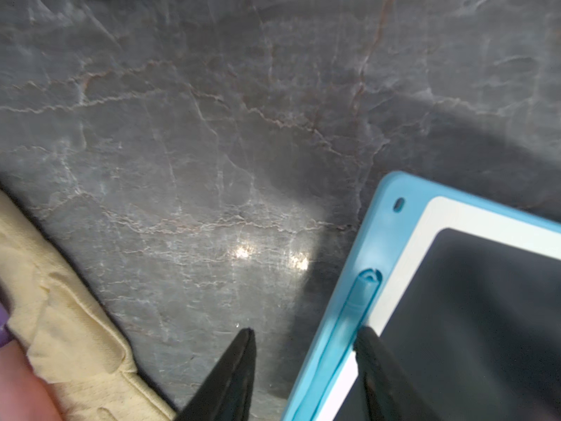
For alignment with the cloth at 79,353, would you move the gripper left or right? left
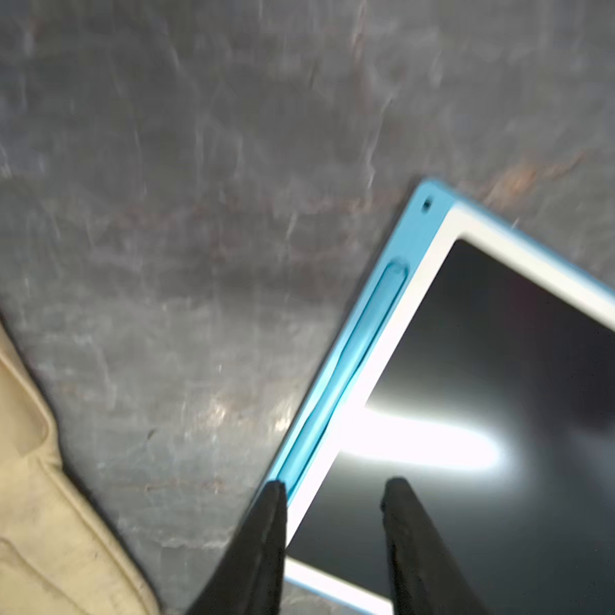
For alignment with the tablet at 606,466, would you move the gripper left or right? right
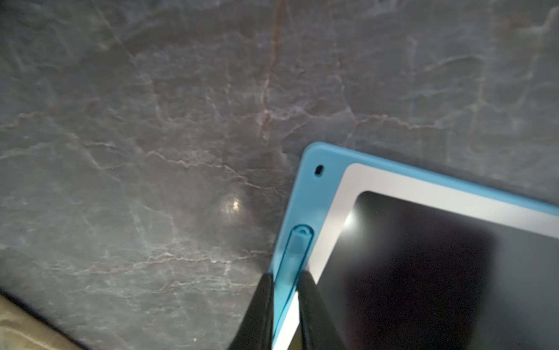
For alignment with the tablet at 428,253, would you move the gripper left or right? right
